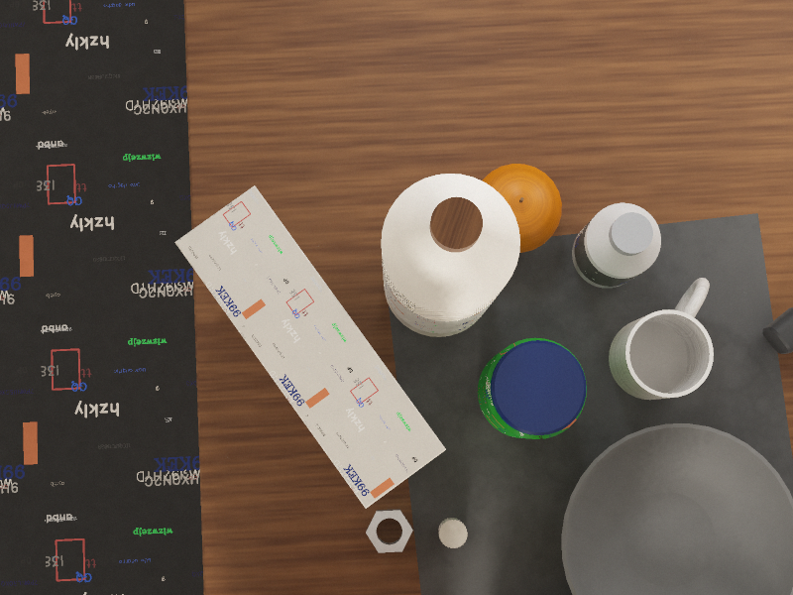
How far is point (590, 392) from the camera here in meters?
1.059

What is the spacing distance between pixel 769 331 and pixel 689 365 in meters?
0.067

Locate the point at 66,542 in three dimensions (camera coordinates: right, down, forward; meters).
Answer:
(-0.492, 0.366, 1.977)

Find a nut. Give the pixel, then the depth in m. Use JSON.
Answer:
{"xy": [389, 545], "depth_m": 1.030}

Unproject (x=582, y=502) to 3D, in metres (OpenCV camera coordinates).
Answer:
(0.143, 0.158, 1.021)

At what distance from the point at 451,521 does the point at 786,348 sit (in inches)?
11.54

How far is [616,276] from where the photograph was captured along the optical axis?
38.92 inches

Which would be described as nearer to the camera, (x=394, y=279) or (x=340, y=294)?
(x=394, y=279)

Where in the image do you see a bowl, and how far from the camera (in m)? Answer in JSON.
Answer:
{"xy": [679, 518], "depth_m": 1.045}

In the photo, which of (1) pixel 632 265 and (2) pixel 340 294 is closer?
(1) pixel 632 265

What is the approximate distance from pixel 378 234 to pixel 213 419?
0.199 meters

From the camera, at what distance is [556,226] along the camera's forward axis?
3.384 ft

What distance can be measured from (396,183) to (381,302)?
0.098 metres

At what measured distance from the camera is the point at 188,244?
0.792m

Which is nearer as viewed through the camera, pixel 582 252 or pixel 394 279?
pixel 394 279

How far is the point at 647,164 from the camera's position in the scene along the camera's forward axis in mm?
1078

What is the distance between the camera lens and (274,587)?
1.043 m

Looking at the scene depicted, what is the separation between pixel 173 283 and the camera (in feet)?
6.613

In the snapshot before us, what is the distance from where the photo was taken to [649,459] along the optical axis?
103.8 cm
